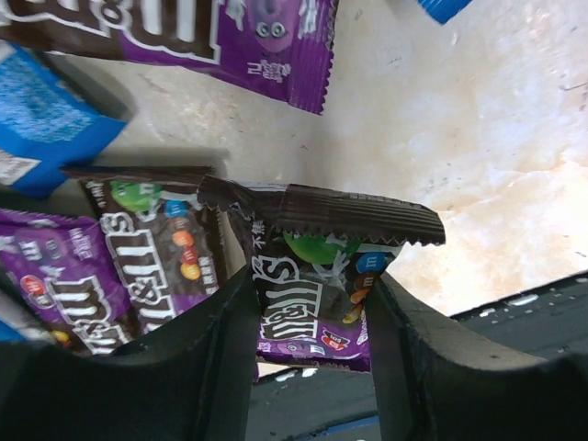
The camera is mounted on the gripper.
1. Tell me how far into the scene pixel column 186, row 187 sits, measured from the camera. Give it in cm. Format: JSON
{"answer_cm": 16.0}
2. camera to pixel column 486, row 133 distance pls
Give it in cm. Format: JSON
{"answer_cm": 14.8}
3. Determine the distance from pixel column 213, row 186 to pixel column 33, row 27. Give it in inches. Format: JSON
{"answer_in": 2.9}
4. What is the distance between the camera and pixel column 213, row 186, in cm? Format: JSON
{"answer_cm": 11.1}
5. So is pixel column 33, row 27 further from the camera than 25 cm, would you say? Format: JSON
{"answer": false}
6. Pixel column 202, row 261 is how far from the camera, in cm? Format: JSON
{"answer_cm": 17.3}
